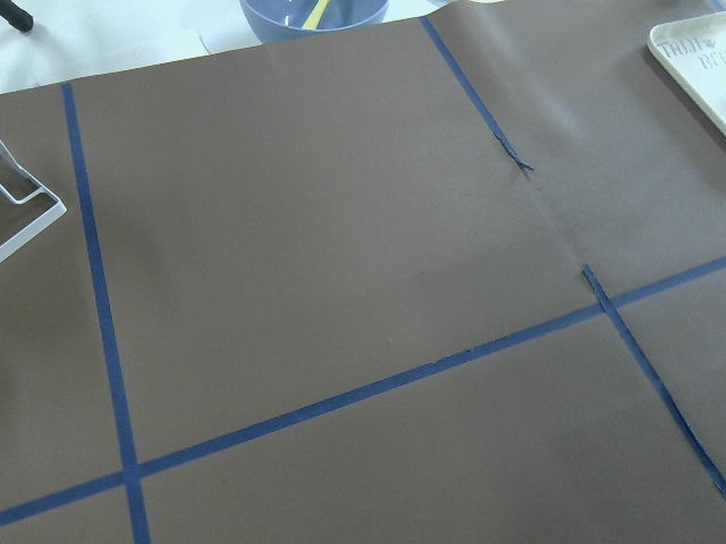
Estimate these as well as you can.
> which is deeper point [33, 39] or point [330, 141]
Point [33, 39]
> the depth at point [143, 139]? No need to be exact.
50 centimeters
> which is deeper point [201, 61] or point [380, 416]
Point [201, 61]
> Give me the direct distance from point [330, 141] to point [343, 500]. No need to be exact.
33 centimeters
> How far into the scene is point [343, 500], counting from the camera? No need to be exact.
37 centimeters
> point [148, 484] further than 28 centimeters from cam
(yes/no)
Yes
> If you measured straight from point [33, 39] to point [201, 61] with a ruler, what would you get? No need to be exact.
31 centimeters
